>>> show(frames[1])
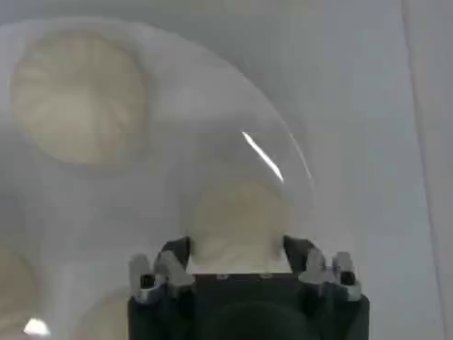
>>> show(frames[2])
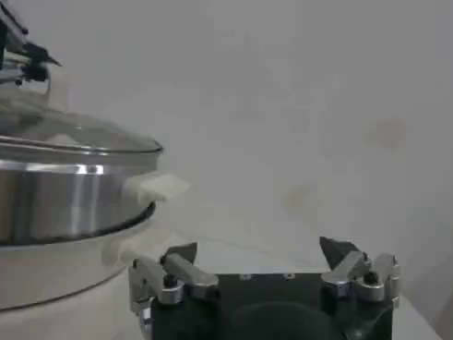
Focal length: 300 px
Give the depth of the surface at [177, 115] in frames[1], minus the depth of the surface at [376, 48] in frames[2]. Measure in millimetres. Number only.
-372
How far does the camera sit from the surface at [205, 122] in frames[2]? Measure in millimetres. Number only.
644
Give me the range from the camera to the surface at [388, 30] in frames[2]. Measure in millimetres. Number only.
586
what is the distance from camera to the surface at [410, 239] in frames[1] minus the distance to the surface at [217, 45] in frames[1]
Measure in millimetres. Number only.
57
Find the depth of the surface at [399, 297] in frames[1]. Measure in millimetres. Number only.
282
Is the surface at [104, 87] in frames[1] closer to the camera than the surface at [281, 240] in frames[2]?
Yes.
